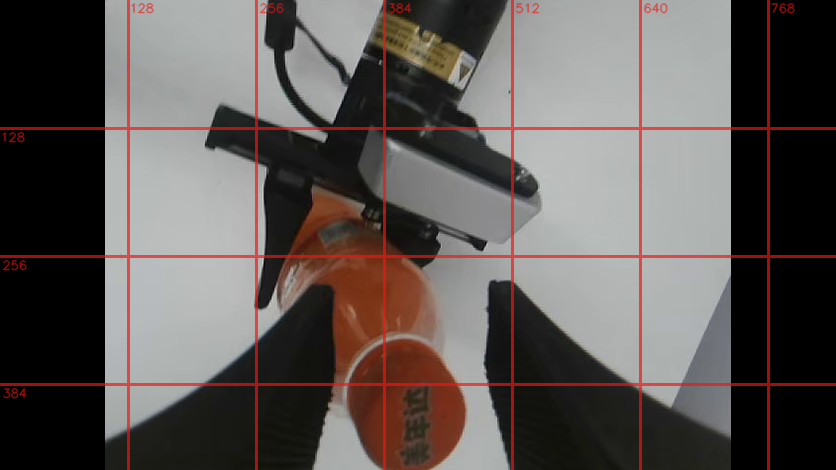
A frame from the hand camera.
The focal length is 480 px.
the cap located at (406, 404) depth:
11 centimetres.
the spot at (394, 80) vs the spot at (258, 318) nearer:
The spot at (394, 80).
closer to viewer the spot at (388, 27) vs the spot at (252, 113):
The spot at (388, 27).
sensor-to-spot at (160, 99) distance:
31 centimetres.
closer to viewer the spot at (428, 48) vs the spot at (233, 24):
The spot at (428, 48).
